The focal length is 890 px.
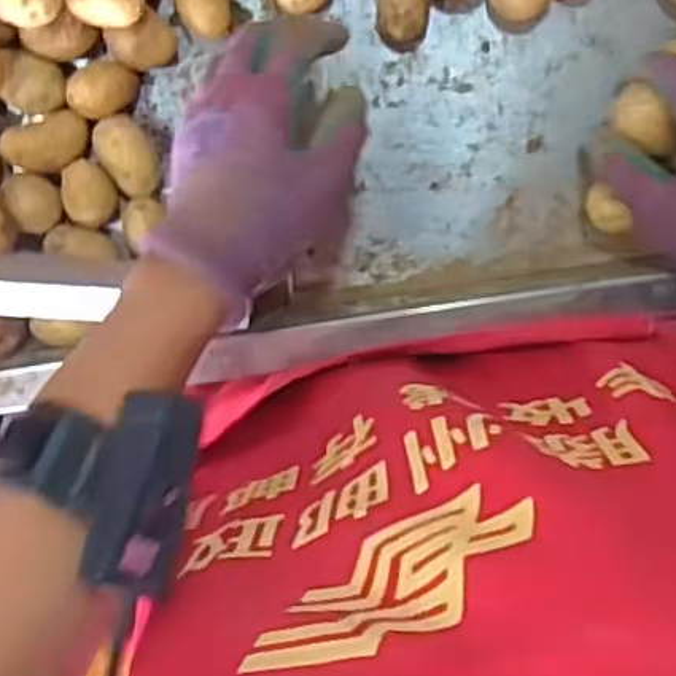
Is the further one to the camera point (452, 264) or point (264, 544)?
point (452, 264)

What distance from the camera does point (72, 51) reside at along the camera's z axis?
0.494 m

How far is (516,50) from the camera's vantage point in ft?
1.726

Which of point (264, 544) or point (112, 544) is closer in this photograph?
point (112, 544)

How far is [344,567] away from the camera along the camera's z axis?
0.323m

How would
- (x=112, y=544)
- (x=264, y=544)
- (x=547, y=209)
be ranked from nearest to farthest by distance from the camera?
(x=112, y=544), (x=264, y=544), (x=547, y=209)

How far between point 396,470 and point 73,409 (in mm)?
130

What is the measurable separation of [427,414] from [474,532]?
91 millimetres

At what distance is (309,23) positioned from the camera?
412 mm

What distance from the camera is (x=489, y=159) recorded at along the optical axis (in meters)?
0.537

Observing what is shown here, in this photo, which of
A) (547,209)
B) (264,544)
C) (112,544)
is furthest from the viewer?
(547,209)

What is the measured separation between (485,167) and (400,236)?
65mm

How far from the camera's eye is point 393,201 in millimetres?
546

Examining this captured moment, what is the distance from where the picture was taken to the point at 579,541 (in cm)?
27.4

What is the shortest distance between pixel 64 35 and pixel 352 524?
1.056ft

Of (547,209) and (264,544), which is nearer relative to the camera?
(264,544)

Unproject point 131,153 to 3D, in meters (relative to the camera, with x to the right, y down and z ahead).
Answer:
(-0.121, -0.108, 0.506)

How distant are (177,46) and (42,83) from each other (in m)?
0.086

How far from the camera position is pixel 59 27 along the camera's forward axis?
0.479 m

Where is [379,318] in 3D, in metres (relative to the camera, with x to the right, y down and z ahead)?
(0.023, -0.013, 0.540)

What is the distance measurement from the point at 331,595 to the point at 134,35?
1.094 feet

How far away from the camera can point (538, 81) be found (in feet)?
1.730

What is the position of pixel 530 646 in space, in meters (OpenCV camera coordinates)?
(0.046, 0.075, 0.243)
